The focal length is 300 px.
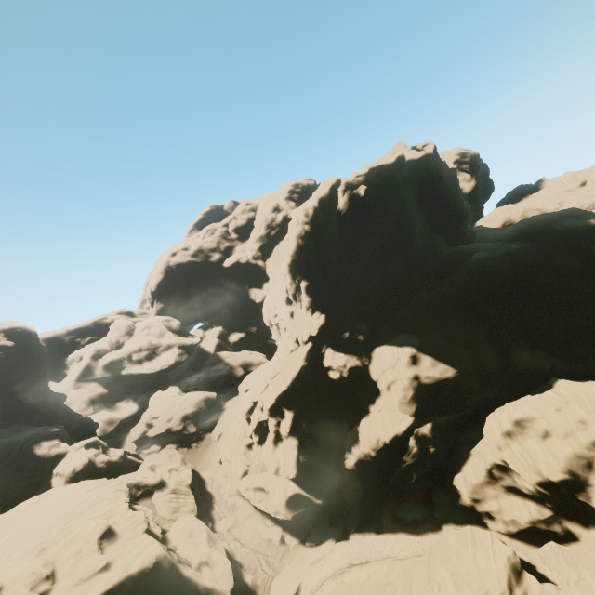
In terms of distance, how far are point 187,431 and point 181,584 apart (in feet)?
118

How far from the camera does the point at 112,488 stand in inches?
1526

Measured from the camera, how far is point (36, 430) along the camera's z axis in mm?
50500

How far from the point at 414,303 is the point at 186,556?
41688 mm

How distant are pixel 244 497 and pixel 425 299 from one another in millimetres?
39681

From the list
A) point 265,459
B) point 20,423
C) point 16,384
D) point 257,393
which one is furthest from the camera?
point 16,384

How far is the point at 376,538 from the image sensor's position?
110 ft

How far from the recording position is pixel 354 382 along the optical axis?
133ft

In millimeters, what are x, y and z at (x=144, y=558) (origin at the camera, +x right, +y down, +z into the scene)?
(-14418, 24585, 28047)

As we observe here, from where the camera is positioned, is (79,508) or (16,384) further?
(16,384)

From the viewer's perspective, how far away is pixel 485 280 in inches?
1650

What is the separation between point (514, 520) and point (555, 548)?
32.8ft

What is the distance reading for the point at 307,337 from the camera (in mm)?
44062

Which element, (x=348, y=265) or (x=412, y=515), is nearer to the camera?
(x=412, y=515)

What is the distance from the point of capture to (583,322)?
3494cm

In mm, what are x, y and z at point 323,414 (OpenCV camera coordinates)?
(3518, 15491, 39500)

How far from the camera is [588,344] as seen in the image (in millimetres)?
35219

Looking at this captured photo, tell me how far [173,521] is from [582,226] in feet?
215

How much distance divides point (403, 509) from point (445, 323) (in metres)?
23.5

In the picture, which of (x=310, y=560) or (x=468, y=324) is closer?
(x=310, y=560)

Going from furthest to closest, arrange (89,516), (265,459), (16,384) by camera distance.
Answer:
(16,384), (265,459), (89,516)

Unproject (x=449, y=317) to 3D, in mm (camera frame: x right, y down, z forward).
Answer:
(21156, 2782, 41406)

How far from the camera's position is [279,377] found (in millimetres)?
43875
